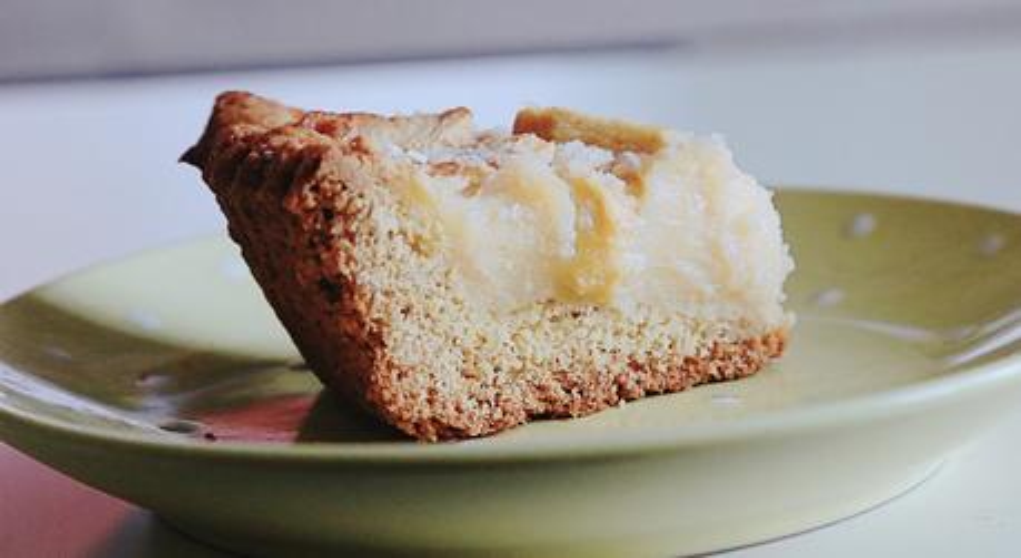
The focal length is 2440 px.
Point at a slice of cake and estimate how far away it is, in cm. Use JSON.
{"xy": [499, 258], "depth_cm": 41.1}
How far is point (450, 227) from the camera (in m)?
0.41
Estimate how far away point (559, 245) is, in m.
0.41
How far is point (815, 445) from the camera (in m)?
0.34
